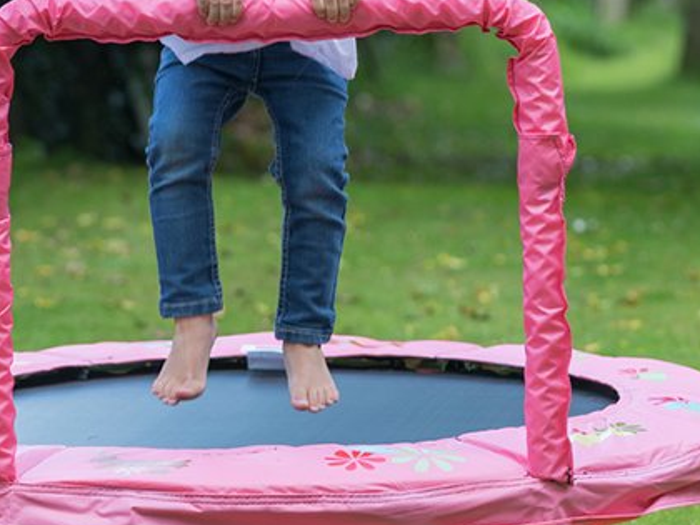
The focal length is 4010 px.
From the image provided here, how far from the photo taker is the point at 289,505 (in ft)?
17.2

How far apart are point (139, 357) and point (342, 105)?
1010 mm

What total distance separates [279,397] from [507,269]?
19.3 ft

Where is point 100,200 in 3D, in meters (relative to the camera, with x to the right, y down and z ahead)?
(-0.98, -0.24, 15.83)

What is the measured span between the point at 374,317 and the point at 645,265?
80.2 inches

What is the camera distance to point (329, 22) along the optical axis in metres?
5.39

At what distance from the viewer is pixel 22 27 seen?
5315 mm

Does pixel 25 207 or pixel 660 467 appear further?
pixel 25 207

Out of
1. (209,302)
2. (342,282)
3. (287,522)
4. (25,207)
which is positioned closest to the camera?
(287,522)

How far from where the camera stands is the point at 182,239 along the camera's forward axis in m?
6.44

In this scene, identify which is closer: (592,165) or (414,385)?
(414,385)

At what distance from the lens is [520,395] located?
708cm

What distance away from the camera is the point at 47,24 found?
5.32m

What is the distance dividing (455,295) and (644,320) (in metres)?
1.04

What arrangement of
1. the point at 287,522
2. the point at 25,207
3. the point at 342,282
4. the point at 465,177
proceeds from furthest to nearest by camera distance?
the point at 465,177 → the point at 25,207 → the point at 342,282 → the point at 287,522

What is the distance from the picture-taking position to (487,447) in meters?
5.63

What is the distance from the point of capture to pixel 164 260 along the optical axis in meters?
6.47

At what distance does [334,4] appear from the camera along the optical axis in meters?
5.34

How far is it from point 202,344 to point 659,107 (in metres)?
23.6

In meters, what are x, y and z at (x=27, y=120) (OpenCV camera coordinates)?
(-1.49, -0.65, 18.49)

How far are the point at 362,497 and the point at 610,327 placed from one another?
5621 millimetres

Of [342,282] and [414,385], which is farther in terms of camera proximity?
[342,282]

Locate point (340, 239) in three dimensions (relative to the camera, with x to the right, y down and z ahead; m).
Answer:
(-0.01, -0.04, 6.50)
